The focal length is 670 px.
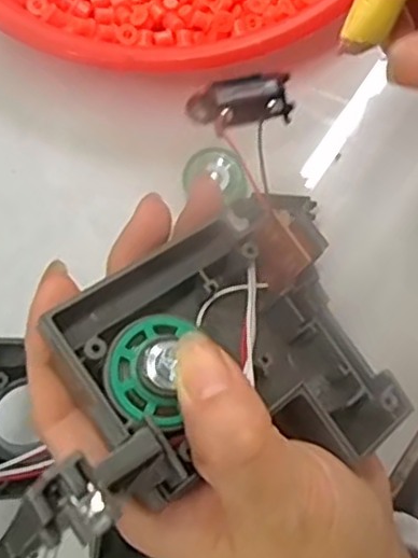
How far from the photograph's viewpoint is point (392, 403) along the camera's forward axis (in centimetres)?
19.8

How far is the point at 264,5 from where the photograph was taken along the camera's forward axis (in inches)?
11.35

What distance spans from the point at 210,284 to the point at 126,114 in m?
0.14

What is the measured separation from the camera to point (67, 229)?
1.057 ft

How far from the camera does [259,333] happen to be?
217 mm

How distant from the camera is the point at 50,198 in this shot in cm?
32.5

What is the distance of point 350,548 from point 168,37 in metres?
0.21

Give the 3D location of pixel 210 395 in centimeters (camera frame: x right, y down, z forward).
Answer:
(0.1, 2.8, 17.2)

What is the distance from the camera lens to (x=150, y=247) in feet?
0.65

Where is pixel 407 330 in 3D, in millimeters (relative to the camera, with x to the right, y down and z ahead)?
(90, 23, 297)

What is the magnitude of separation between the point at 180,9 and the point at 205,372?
7.35 inches

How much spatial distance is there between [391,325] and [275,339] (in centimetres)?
10.0

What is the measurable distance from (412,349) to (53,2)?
0.23 m

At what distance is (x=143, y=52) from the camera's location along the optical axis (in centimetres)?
29.1

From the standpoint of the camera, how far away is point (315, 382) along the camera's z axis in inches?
8.52

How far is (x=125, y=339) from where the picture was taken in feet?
0.61

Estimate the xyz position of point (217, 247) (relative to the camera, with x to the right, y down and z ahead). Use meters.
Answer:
(0.003, -0.010, 0.210)
